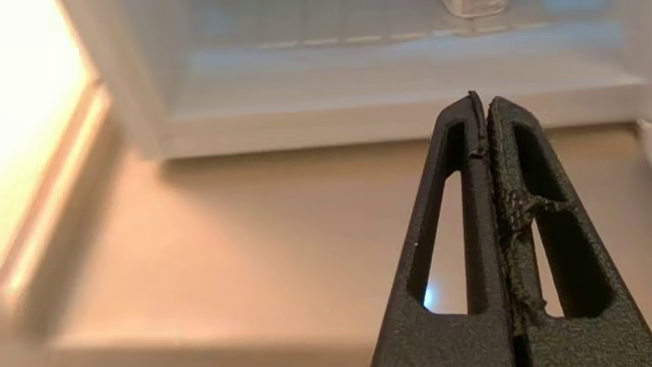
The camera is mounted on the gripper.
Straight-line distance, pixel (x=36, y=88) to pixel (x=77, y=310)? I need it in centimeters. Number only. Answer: 22.2
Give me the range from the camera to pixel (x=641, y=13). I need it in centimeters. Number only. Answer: 39.4
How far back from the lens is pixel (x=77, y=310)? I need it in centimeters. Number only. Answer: 43.2
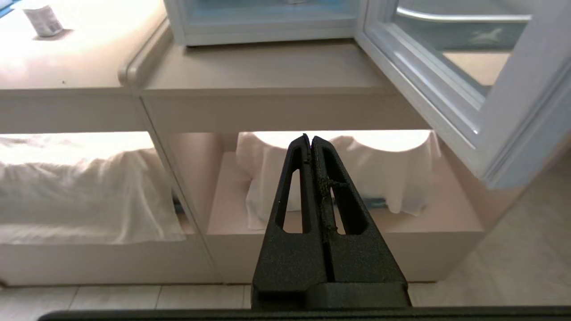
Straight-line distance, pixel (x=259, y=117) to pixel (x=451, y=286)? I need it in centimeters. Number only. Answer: 110.1
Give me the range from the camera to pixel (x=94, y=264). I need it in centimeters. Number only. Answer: 99.4
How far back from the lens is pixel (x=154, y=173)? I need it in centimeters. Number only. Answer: 80.4
